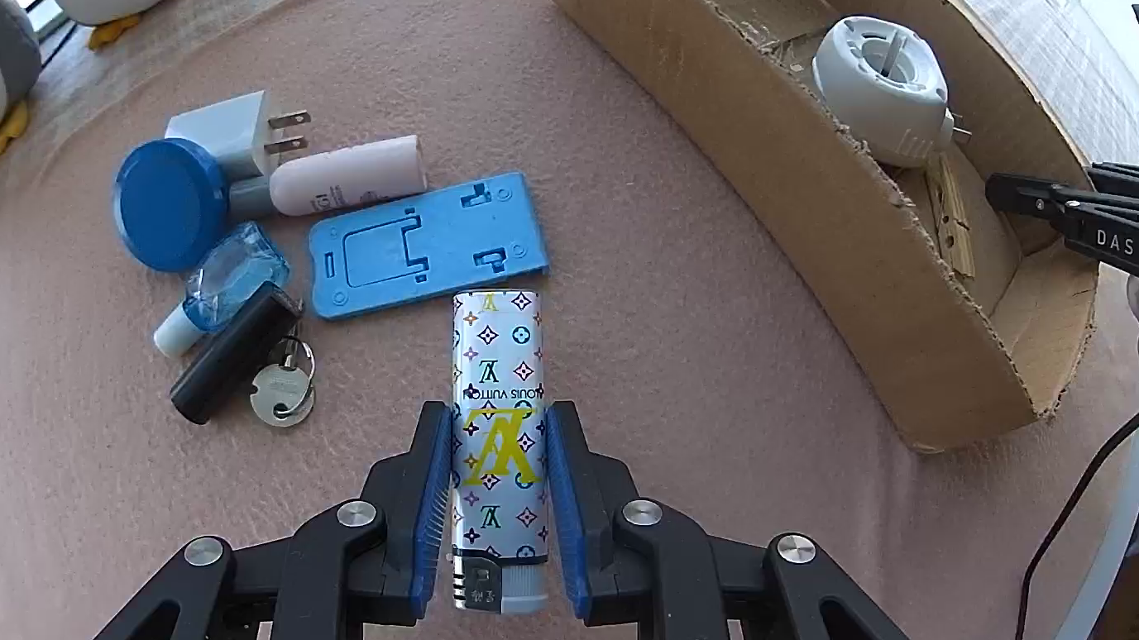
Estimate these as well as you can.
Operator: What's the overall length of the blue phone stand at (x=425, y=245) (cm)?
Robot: About 7.7 centimeters
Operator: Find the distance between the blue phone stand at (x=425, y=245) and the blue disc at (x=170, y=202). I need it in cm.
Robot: About 9.3 centimeters
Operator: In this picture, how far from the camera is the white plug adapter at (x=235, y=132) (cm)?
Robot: About 16.3 centimeters
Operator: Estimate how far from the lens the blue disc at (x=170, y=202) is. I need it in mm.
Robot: About 150 millimeters
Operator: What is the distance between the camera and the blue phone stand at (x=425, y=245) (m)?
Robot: About 0.162 meters
